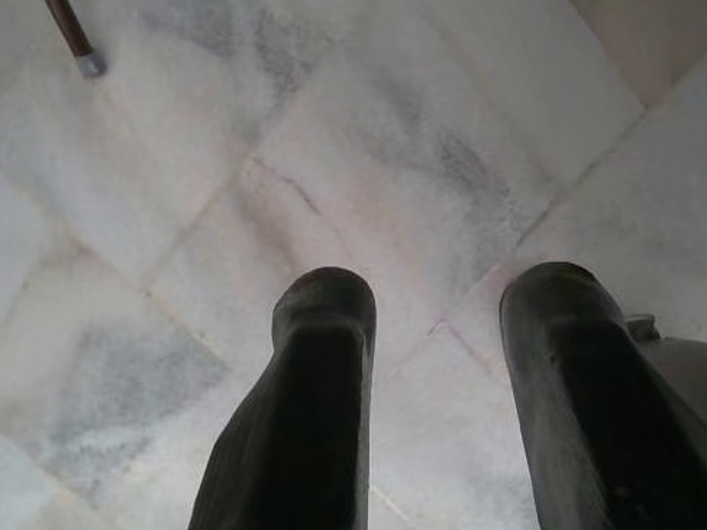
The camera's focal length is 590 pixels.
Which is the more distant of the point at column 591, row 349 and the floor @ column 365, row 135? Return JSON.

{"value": "floor @ column 365, row 135"}

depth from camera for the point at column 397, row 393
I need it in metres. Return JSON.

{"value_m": 0.615}

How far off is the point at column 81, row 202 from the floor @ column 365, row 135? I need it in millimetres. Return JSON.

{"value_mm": 321}

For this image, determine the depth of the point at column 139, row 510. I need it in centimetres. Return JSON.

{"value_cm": 68.2}

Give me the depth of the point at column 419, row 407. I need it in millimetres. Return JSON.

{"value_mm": 611}

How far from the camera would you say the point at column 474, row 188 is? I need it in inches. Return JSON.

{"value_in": 23.0}

